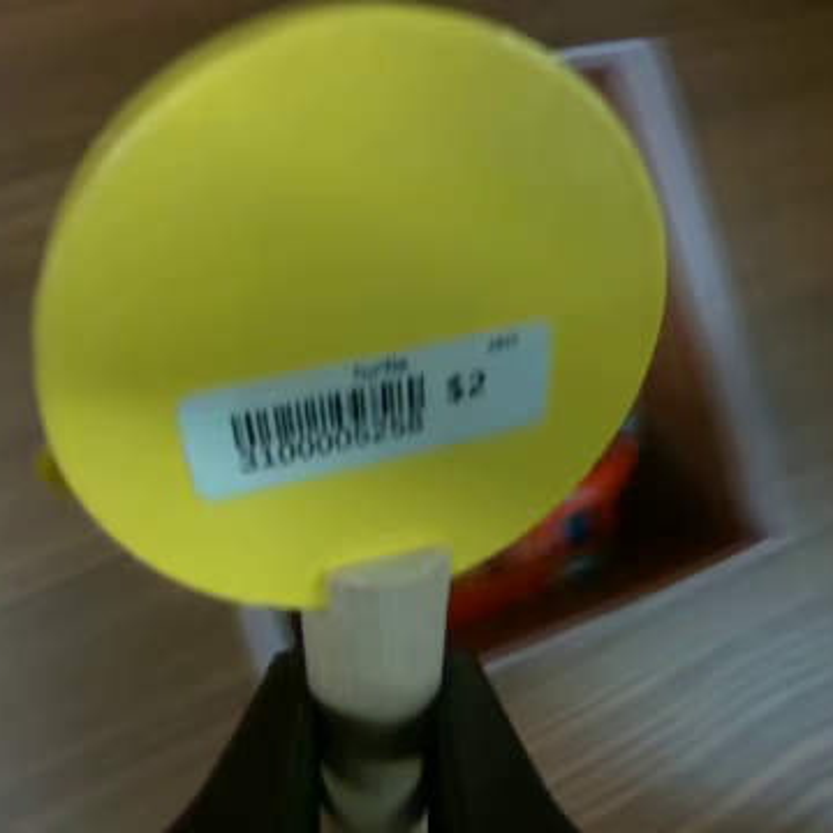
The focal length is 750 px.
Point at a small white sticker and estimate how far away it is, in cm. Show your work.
Pixel: (311, 424)
Opposite edges: (186, 451), (546, 373)
Apparent size = sqrt((546 - 186)^2 + (451 - 373)^2) = 368 px
True size: about 3.0 cm
Distance from the camera = focal length * true size / apparent size = 750 * 3.0 / 368 = 6.1 cm
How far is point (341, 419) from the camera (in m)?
0.061
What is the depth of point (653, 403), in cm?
30.9
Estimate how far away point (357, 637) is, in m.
0.072
